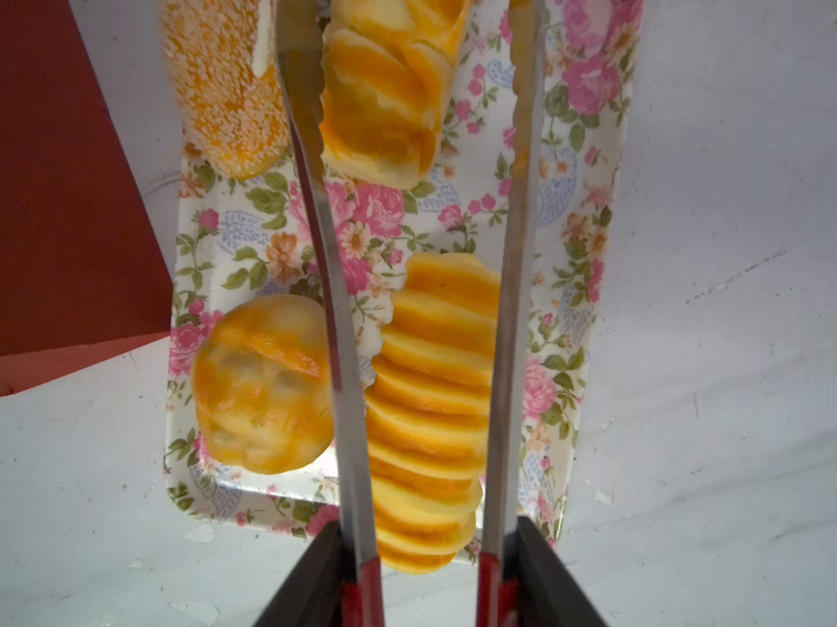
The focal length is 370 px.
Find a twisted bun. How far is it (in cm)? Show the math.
Position in the image: (389, 98)
Edges: (323, 70), (449, 98)
Size in the image = √((449 - 323)² + (98 - 70)²) = 129 px
Actual size ≈ 5.2 cm
Depth = focal length × actual size / size in the image = 370 × 5.2 / 129 = 14.9 cm
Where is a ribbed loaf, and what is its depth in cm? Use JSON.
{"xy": [433, 403], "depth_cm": 16.5}
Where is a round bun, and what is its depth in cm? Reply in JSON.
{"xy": [260, 386], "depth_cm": 16.2}
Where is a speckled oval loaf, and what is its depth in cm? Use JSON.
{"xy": [222, 86], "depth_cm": 15.4}
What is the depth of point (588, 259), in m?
0.189
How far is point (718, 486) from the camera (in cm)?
20.6
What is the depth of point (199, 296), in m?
0.205
